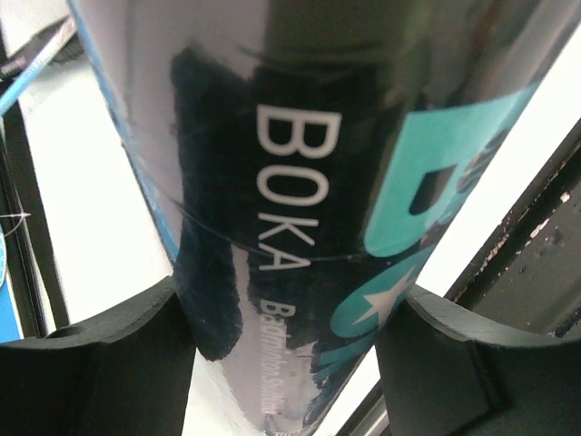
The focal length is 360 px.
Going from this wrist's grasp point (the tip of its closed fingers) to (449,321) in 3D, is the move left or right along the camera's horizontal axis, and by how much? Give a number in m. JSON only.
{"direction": "right", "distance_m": 0.037}

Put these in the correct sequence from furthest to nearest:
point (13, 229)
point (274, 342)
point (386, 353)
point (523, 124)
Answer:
point (13, 229) → point (523, 124) → point (386, 353) → point (274, 342)

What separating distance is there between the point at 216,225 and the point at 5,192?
332 millimetres

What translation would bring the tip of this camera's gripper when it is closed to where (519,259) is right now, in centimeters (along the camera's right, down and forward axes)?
(15.7, 0.9, 9.2)

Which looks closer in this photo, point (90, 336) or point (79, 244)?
point (90, 336)

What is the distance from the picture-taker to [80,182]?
29.3 centimetres

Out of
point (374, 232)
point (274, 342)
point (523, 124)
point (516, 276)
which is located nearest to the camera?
point (374, 232)

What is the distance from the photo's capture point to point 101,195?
0.293m

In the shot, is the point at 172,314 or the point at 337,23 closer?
the point at 337,23

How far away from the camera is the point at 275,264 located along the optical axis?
6.8 cm

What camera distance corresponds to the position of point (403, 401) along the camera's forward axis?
99mm

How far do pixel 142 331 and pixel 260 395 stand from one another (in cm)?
5.1

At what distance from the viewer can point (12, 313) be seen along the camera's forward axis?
331 millimetres

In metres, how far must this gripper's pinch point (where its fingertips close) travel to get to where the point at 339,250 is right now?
0.086

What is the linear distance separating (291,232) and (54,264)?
34.3cm

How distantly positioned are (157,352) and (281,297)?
0.122 ft

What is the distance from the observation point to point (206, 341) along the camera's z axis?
10.6 centimetres

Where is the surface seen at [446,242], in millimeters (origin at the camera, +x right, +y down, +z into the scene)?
(109, 15, 252)

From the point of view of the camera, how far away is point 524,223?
23.7cm

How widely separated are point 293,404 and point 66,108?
28.3cm

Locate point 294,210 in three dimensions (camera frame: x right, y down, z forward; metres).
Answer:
(0.000, -0.002, 0.059)

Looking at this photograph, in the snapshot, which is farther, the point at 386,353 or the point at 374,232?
the point at 386,353

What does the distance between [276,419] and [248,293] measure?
73 mm

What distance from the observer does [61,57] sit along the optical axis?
256 millimetres

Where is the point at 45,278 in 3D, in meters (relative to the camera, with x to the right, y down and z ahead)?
(-0.230, 0.053, 0.325)

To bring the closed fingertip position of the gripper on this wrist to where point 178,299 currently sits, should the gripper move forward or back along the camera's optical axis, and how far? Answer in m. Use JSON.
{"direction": "back", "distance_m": 0.046}

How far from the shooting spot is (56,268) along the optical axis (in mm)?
324
